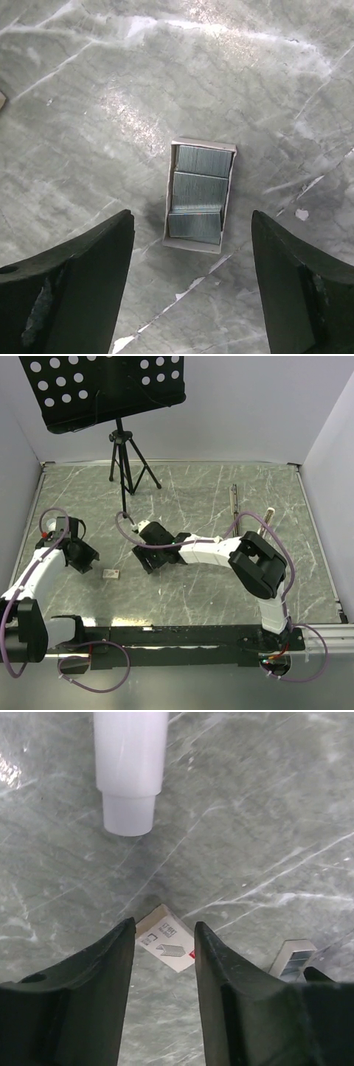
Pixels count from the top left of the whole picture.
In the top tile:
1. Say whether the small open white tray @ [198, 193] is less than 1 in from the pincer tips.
yes
